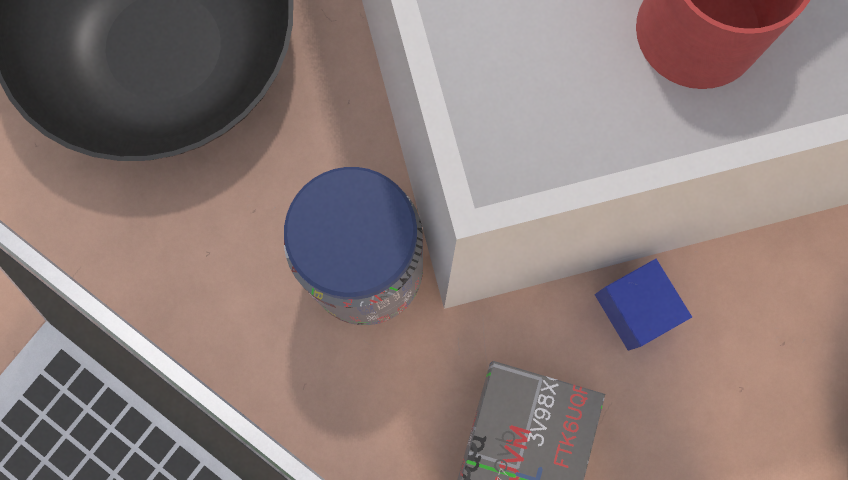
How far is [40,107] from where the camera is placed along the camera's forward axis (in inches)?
21.01

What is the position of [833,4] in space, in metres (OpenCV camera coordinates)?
(0.276, -0.159, 0.580)

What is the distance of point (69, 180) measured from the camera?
22.04 inches

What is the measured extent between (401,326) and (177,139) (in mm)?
184

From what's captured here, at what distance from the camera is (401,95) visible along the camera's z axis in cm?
43.1

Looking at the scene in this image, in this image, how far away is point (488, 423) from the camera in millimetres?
501

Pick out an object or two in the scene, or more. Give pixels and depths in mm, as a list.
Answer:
- block (643, 305): 509 mm

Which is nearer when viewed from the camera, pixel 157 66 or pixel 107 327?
pixel 107 327

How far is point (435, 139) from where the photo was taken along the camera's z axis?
13.19 inches

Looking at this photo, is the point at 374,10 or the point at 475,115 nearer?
the point at 374,10

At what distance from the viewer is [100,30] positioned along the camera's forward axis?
0.576 meters

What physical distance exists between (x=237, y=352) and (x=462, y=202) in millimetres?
260

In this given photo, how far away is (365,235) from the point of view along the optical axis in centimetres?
43.1

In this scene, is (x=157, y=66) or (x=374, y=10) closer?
(x=374, y=10)

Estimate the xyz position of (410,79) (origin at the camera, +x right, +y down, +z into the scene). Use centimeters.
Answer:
(-0.6, -6.6, 35.1)

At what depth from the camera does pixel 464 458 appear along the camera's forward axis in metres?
0.512

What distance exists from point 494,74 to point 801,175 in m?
0.232

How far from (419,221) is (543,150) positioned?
0.143m
